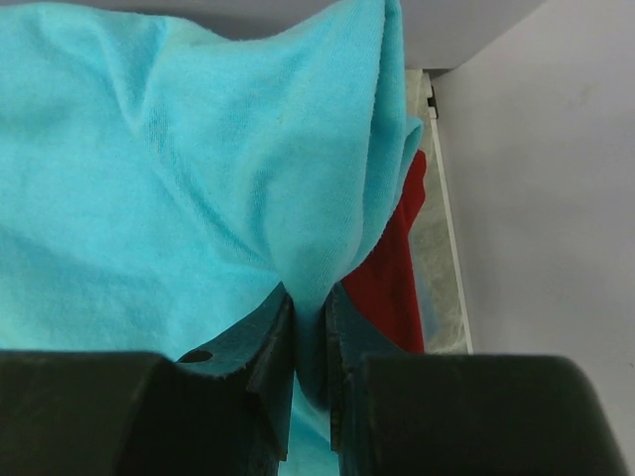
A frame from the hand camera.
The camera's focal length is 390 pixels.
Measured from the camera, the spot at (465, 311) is 323 millimetres away.
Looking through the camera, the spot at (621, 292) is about 220 millimetres away.
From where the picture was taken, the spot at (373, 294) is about 193 millimetres away.
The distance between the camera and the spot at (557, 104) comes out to 238 millimetres.
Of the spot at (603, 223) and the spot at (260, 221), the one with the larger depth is the spot at (603, 223).
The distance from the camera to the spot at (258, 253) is 154 millimetres.
